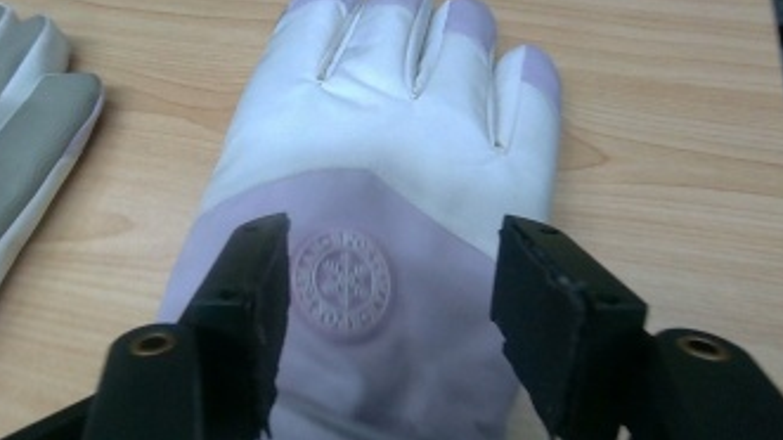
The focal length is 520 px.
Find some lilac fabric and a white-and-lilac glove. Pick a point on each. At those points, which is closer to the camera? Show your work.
Lilac fabric: at (396, 370), depth ~ 12.4 cm
White-and-lilac glove: at (393, 140), depth ~ 14.9 cm
Depths: 12.4 < 14.9
Closer: lilac fabric
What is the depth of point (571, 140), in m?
0.189
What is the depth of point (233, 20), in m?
0.238
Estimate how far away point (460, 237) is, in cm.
14.0
